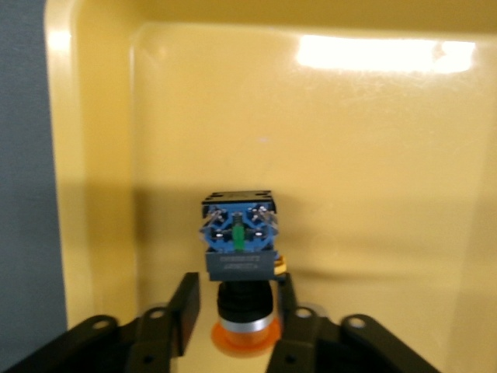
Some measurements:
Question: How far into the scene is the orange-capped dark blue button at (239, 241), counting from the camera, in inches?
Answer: Roughly 5.4 inches

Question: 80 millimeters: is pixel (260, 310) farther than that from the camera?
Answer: Yes

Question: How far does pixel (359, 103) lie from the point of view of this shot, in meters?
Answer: Roughly 0.156 meters

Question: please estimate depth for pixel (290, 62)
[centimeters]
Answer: Roughly 15.4 centimeters

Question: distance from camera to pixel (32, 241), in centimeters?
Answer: Roughly 18.2 centimeters

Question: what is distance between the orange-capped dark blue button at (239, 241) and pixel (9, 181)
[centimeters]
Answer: Roughly 14.6 centimeters

